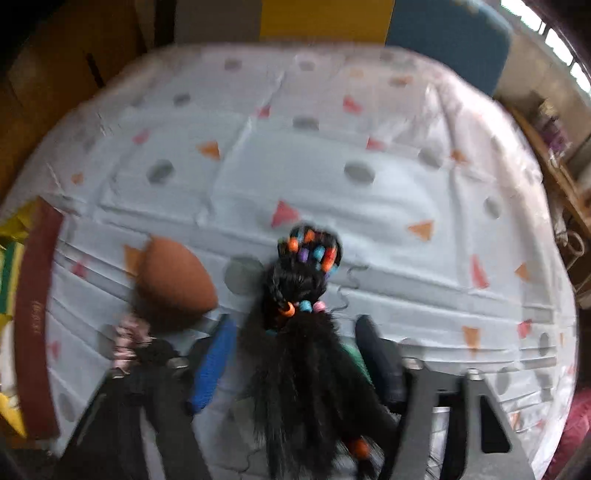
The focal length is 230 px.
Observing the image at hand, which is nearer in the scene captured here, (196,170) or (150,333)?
(150,333)

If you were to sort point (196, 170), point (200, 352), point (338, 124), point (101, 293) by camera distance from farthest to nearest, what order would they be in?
1. point (338, 124)
2. point (196, 170)
3. point (101, 293)
4. point (200, 352)

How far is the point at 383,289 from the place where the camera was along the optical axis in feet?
0.53

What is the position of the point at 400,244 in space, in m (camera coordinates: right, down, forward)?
(0.090, -0.011, 0.176)

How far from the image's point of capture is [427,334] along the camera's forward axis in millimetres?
150

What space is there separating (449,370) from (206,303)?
19.5 cm

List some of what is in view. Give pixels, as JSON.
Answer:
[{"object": "beaded hairpiece", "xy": [299, 332]}]

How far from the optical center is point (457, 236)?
0.591ft

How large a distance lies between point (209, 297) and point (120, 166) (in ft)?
0.71

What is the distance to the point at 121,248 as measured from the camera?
0.532ft

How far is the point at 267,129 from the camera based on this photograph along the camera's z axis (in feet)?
0.73

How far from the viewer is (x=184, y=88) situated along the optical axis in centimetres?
26.2

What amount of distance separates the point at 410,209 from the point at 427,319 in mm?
101

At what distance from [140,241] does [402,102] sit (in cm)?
36.2

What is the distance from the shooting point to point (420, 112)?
9.01 inches

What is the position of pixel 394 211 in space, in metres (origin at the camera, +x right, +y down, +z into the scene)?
(0.091, -0.042, 0.187)

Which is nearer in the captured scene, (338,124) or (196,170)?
(196,170)

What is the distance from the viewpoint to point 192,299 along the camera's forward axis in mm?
124
